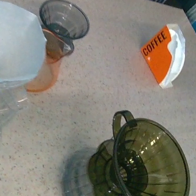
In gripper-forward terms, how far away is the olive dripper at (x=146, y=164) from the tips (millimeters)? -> 143 millimeters forward.
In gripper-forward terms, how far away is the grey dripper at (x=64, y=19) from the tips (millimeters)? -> 415 millimeters forward.
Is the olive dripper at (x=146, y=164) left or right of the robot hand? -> Right.
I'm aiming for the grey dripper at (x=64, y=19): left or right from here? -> I'd say left.
